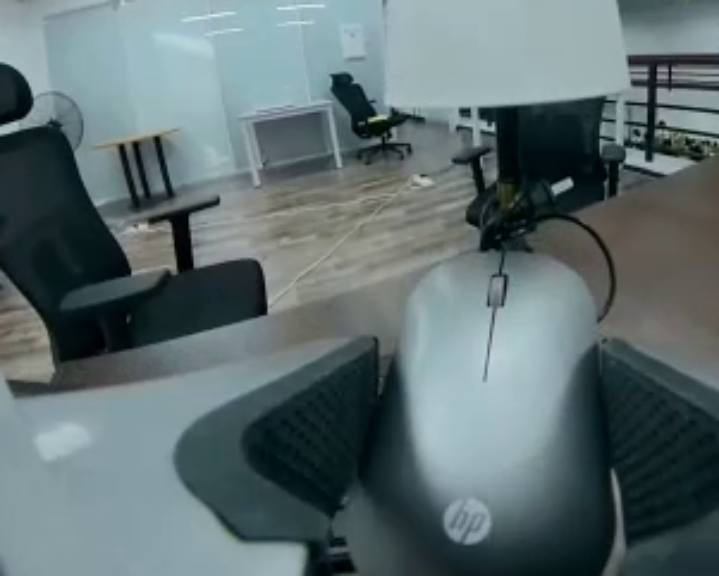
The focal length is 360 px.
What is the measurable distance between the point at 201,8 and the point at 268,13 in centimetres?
84.4

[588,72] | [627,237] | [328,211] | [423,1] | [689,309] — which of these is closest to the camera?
[588,72]

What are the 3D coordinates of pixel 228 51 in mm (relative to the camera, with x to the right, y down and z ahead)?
(-1837, -2730, 3976)

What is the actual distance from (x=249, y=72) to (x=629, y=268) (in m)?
4.941

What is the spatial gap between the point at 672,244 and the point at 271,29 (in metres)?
5.017

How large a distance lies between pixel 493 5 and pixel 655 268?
35.3 cm

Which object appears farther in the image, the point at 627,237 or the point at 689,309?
the point at 627,237

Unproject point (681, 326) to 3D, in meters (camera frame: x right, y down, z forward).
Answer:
(0.273, 0.057, 0.247)

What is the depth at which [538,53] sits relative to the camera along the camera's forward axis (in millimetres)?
116

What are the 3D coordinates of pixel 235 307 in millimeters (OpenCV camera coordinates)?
(-335, 59, 1049)

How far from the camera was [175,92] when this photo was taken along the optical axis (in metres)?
4.103

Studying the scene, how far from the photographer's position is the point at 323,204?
3.164m

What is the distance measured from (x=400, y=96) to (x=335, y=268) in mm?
1997

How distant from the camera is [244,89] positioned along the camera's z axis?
4240 millimetres

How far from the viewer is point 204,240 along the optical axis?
2929 millimetres

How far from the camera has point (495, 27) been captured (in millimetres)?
121

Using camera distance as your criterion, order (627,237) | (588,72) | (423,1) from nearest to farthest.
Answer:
1. (588,72)
2. (423,1)
3. (627,237)

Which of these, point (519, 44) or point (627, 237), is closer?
point (519, 44)

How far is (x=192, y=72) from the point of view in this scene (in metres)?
4.025

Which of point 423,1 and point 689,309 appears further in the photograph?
point 689,309

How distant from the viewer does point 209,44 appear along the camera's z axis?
3890mm

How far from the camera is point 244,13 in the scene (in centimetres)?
377.4

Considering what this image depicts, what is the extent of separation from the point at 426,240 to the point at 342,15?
3731mm
